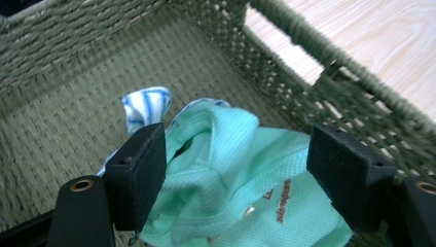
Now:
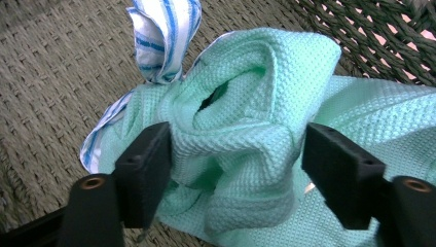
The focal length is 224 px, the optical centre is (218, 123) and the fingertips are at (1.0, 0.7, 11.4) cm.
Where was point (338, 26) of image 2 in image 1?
[274, 92]
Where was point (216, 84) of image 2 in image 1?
[185, 139]
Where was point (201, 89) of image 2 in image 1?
[175, 142]
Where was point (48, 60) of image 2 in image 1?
[65, 120]
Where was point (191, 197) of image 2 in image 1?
[169, 222]
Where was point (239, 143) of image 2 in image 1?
[185, 182]
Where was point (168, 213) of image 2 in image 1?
[151, 235]
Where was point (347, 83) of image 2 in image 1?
[279, 134]
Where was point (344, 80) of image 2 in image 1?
[279, 132]
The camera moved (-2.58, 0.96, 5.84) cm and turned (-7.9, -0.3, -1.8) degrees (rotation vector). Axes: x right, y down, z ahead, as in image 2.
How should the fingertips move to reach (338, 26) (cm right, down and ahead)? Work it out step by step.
Same point in image 1: (274, 92)
Lens distortion: small
Without the rotation = (274, 92) rotated by (7.9, 0.3, 1.8) degrees = (278, 62)
Disparity in x = 278 - 338 = -60 px
Pixels from centre = 278 - 218 = 60 px
Depth = (focal length * move right - pixels from centre * move ahead) / disparity = (224 * (-2.58) - 60 * 5.84) / (-60) = (-577.92 - 350.4) / (-60) = -928.32 / (-60) = 15.5 cm
Right of the camera = (x - centre x) * depth / focal length = (338 - 218) * 15.5 / 224 = 8.3 cm
Down from the camera = (y - centre y) * depth / focal length = (26 - 123) * 15.5 / 224 = -6.7 cm
From the fingertips = (right, down, depth) - fingertips = (8.3, -6.7, 15.5) - (1.0, 0.7, 11.4) = (7.3, -7.4, 4.1) cm
Is that point where the fingertips would close? no
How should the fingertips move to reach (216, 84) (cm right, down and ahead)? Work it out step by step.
Same point in image 1: (185, 139)
Lens distortion: small
Without the rotation = (185, 139) rotated by (7.9, 0.3, 1.8) degrees = (186, 107)
Disparity in x = 186 - 216 = -30 px
Pixels from centre = 186 - 218 = -32 px
Depth = (focal length * move right - pixels from centre * move ahead) / disparity = (224 * (-2.58) - (-32) * 5.84) / (-30) = (-577.92 - (-186.88)) / (-30) = -391.04 / (-30) = 13.0 cm
Right of the camera = (x - centre x) * depth / focal length = (216 - 218) * 13.0 / 224 = -0.1 cm
Down from the camera = (y - centre y) * depth / focal length = (84 - 123) * 13.0 / 224 = -2.3 cm
From the fingertips = (right, down, depth) - fingertips = (-0.1, -2.3, 13.0) - (1.0, 0.7, 11.4) = (-1.1, -3.0, 1.6) cm
Is that point where the fingertips would close? no
